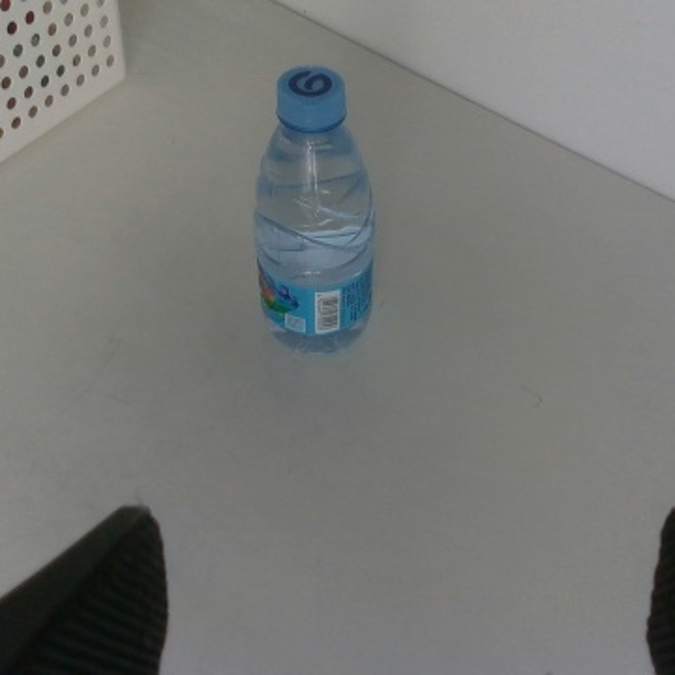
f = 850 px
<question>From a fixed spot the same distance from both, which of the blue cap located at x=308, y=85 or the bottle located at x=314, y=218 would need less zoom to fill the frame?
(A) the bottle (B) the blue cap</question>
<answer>A</answer>
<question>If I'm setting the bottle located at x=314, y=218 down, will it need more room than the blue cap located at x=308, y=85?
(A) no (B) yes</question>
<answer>B</answer>
